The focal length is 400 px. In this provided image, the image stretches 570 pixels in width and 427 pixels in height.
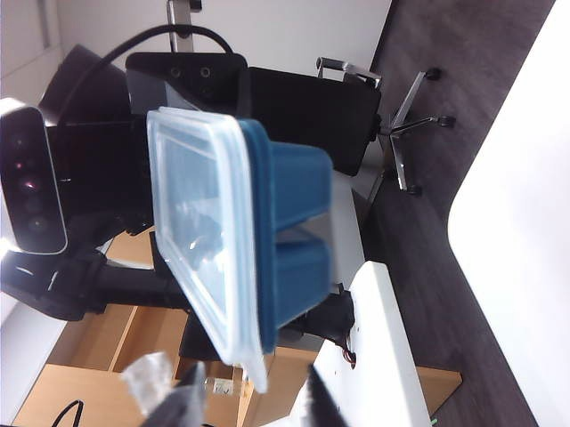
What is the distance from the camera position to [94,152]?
0.215 m

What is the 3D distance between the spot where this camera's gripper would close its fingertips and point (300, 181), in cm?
5.1

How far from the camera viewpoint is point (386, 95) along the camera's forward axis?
3.019 metres

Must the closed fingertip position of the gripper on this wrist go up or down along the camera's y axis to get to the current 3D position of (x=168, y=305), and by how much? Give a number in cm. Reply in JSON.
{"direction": "down", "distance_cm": 8.1}

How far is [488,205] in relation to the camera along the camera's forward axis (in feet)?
1.386

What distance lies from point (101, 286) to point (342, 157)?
68.28 inches

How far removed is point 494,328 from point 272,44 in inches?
126.37

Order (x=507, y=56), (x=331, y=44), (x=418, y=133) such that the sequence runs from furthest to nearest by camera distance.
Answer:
(x=331, y=44) > (x=418, y=133) > (x=507, y=56)

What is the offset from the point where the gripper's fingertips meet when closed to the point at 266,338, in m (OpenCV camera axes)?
(0.003, -0.003, 0.015)

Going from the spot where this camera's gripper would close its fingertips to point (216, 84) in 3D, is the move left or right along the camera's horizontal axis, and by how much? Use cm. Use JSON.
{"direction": "left", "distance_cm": 2.9}

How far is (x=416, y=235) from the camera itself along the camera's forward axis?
2.124 meters

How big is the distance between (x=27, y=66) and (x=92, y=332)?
1927 mm

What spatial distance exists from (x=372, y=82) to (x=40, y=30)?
237.1 cm

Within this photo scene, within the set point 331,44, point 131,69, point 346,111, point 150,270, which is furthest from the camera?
point 331,44

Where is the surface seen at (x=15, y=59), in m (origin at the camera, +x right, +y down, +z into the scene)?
(-1.821, -1.017, 2.684)

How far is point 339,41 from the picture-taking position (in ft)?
10.667

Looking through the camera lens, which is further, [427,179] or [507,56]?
[427,179]

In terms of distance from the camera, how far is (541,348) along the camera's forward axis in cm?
32.0

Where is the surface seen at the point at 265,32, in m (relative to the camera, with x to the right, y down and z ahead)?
(-0.189, -1.404, 3.172)

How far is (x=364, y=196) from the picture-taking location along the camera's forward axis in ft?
9.472

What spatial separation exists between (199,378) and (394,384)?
0.345 metres

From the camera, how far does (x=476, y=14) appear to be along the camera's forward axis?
1904mm

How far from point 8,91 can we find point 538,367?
10.752 ft

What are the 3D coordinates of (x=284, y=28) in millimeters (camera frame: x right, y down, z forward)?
(-43, -1428, 3163)

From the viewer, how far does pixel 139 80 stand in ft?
0.642

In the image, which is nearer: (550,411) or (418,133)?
(550,411)

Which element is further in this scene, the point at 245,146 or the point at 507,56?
the point at 507,56
